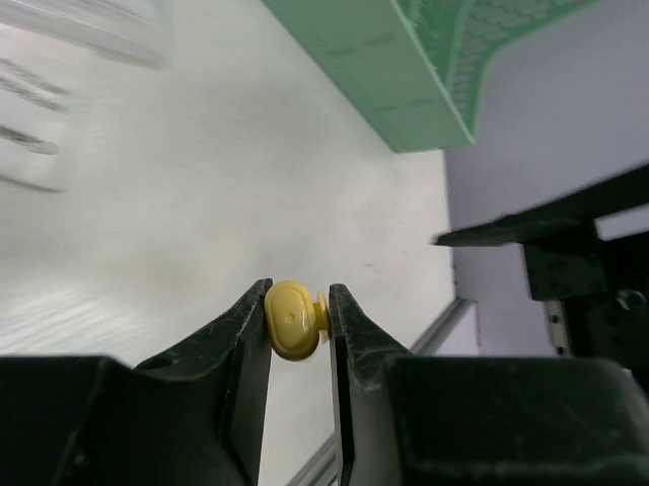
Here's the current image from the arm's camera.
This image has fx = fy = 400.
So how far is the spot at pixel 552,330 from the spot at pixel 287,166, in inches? It's about 8.9 inches.
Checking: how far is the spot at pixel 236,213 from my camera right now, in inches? I'd say 11.3 inches.
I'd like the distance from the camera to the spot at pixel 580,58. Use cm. 50.3 centimetres or so.
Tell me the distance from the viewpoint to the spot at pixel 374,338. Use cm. 9.1 centimetres, roughly.
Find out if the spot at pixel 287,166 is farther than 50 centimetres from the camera nope
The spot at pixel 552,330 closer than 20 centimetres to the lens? nope
